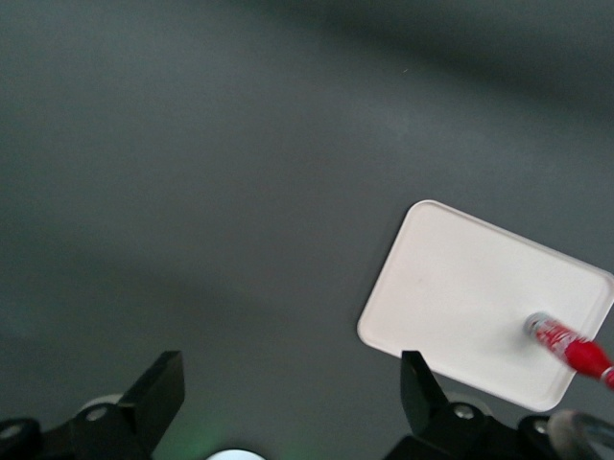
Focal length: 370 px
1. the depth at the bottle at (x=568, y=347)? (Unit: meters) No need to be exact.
0.51 m
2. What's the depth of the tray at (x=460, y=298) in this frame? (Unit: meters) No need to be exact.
0.61 m
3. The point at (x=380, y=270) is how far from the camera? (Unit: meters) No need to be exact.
0.61 m
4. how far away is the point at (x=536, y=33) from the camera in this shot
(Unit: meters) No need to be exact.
0.57 m
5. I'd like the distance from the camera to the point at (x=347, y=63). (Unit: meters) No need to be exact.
0.57 m
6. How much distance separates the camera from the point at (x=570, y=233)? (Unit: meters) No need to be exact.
0.60 m
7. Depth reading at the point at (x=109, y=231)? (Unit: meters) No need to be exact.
0.60 m
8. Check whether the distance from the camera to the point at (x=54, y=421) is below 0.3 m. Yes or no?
no
